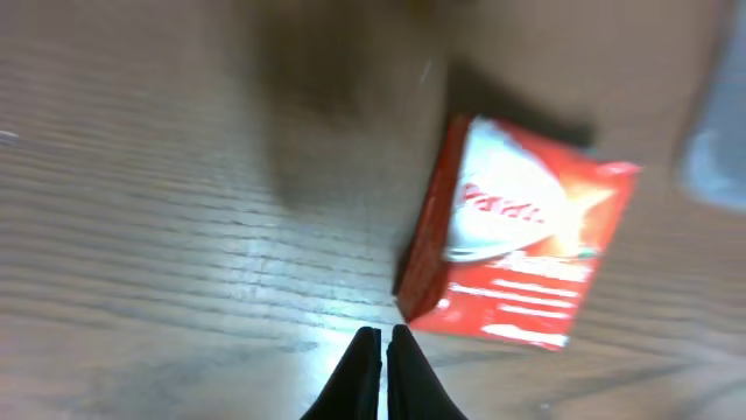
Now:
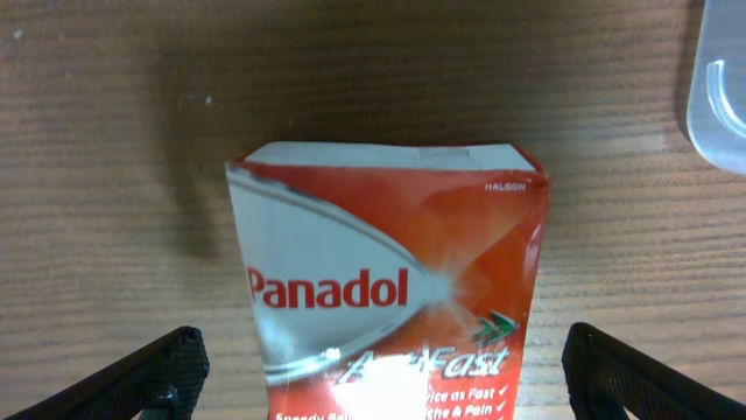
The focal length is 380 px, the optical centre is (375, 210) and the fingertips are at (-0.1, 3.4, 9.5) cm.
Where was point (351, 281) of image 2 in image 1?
[524, 204]
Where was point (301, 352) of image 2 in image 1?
[480, 242]
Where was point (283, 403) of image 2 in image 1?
[458, 275]
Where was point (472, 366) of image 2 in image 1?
[569, 273]
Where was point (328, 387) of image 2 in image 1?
[488, 269]
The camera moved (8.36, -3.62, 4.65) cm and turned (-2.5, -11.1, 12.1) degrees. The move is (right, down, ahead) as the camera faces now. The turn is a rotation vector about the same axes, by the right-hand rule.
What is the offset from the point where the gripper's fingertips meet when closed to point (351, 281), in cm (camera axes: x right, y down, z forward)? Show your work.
Same point in image 1: (524, 204)
Lens distortion: small
Without the rotation = (524, 204) rotated by (2.5, 11.1, -12.1) degrees = (610, 143)
Parallax in x = 610 - 351 = 259 px
Pixels from centre = 610 - 375 = 235 px
Depth = (focal length * move right - pixels from centre * move ahead) / parallax = (380 * 8.36 - 235 * 4.65) / 259 = (3176.8 - 1092.75) / 259 = 2084.05 / 259 = 8.0 cm
Right of the camera = (x - centre x) * depth / focal length = (351 - 375) * 8.0 / 380 = -0.5 cm
Down from the camera = (y - centre y) * depth / focal length = (281 - 210) * 8.0 / 380 = 1.5 cm
Offset = (right, down, depth) - fingertips = (-0.5, 1.5, 8.0) - (-0.1, 3.4, 9.5) = (-0.4, -1.9, -1.5) cm
Would closing now pinch that exact spot? no
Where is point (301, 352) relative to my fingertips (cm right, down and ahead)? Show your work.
Same point in image 1: (480, 242)
Lens distortion: small
Without the rotation = (480, 242) rotated by (2.5, 11.1, -12.1) degrees = (567, 195)
Parallax in x = 567 - 301 = 266 px
Pixels from centre = 567 - 375 = 192 px
Depth = (focal length * move right - pixels from centre * move ahead) / parallax = (380 * 8.36 - 192 * 4.65) / 266 = (3176.8 - 892.8) / 266 = 2284 / 266 = 8.6 cm
Right of the camera = (x - centre x) * depth / focal length = (301 - 375) * 8.6 / 380 = -1.7 cm
Down from the camera = (y - centre y) * depth / focal length = (352 - 210) * 8.6 / 380 = 3.2 cm
Offset = (right, down, depth) - fingertips = (-1.7, 3.2, 8.6) - (-0.1, 3.4, 9.5) = (-1.6, -0.2, -0.9) cm
Would closing now pinch that exact spot? yes
